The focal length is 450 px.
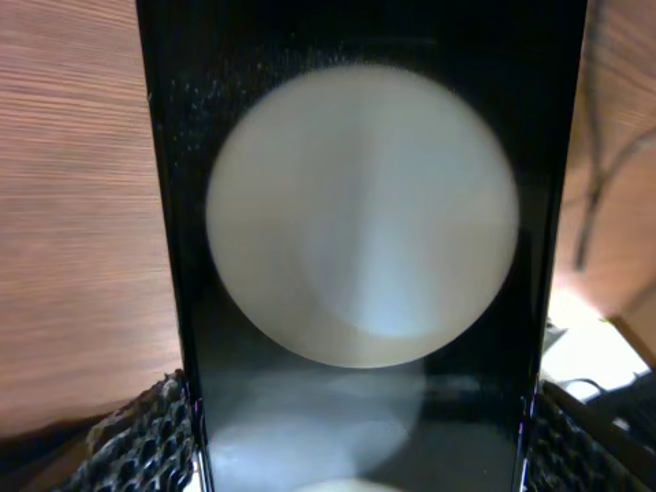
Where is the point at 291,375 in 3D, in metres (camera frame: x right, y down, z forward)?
(-0.007, 0.027, 0.094)

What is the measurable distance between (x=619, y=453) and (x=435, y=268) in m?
0.041

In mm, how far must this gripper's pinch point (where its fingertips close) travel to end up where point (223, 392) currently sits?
30

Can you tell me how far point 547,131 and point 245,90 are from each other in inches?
2.03

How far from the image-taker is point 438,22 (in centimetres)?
6.9

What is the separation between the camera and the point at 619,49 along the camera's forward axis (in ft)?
0.891

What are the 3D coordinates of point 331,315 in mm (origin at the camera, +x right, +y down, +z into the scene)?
(1, 14, 88)

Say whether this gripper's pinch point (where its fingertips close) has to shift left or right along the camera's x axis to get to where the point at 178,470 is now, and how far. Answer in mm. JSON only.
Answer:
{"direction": "left", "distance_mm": 37}

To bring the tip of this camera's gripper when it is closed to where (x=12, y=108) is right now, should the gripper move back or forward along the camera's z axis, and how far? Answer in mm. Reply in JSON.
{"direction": "forward", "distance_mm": 76}

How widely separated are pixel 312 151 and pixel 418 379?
0.168 feet

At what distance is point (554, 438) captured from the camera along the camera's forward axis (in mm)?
81

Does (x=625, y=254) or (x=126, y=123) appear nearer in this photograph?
(x=126, y=123)

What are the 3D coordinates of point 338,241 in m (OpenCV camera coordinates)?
(0.002, -0.001, 0.082)

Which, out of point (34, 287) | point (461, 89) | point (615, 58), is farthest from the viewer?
point (615, 58)

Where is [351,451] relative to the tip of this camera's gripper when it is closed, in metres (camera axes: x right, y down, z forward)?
(-0.003, 0.012, 0.005)

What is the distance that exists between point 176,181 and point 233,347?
35 mm

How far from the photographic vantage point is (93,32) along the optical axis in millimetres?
163

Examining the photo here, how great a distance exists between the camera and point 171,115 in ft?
0.258

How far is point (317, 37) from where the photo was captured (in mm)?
71

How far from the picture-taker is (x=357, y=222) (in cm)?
8.1

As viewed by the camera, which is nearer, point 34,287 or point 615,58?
point 34,287

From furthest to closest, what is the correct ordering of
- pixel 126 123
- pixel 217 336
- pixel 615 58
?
pixel 615 58, pixel 126 123, pixel 217 336

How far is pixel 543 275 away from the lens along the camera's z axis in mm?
83

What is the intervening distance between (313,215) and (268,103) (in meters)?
0.021

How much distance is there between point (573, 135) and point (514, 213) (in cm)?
29.3

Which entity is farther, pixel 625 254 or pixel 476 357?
pixel 625 254

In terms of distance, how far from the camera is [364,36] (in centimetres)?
7.1
